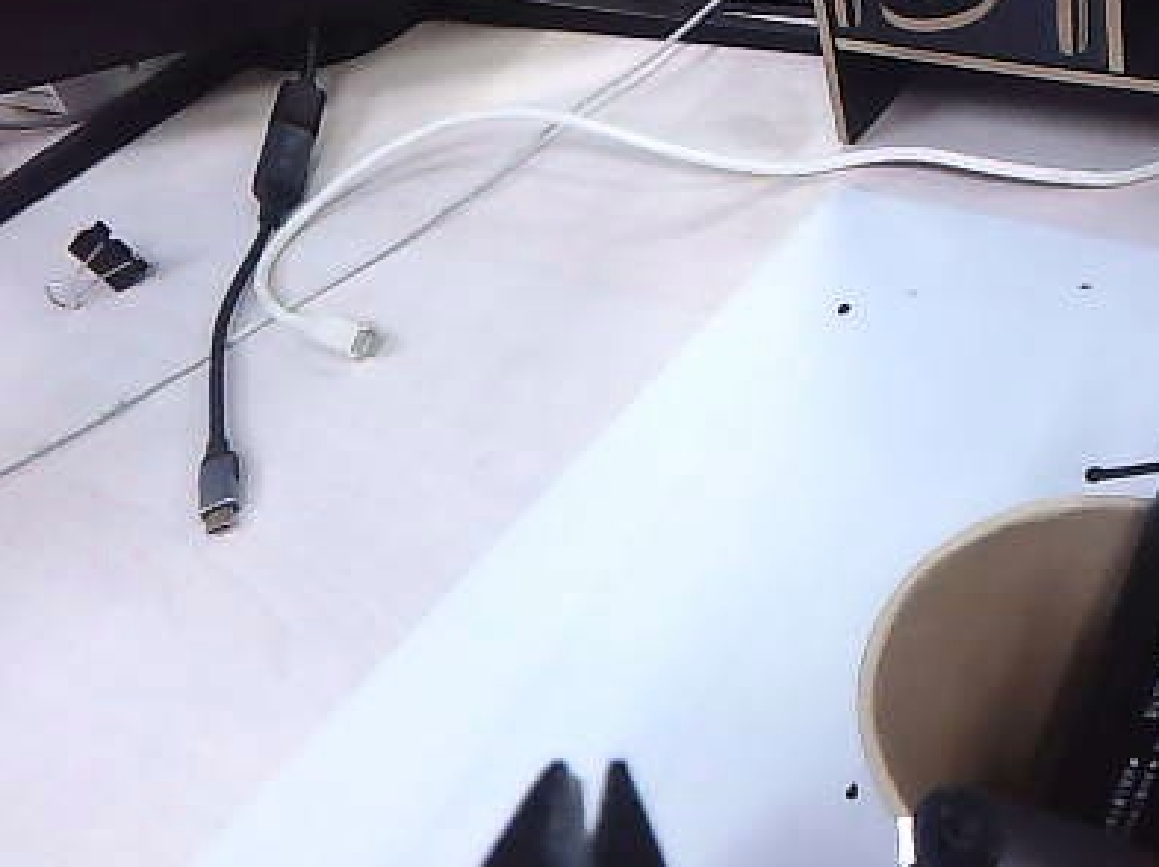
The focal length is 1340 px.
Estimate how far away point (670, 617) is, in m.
0.344
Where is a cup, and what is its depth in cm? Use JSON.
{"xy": [983, 647], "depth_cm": 23.0}
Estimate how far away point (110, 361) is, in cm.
49.4
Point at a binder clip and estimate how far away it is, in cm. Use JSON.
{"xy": [104, 260], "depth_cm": 52.7}
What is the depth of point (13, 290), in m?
0.552
